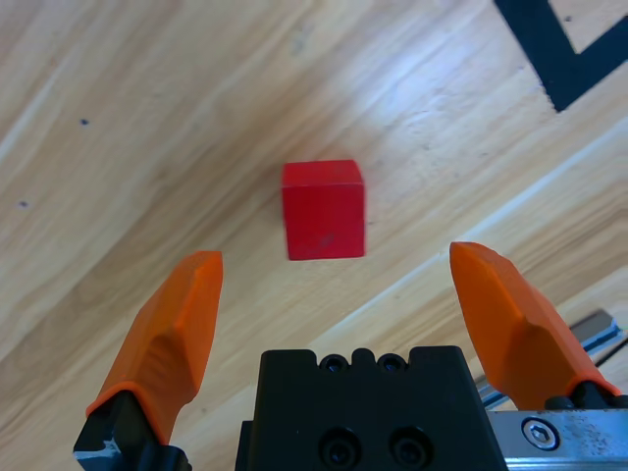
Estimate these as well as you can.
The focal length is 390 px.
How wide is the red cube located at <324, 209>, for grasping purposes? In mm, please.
About 39mm, judging by the image.
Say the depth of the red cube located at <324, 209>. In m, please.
About 0.183m.
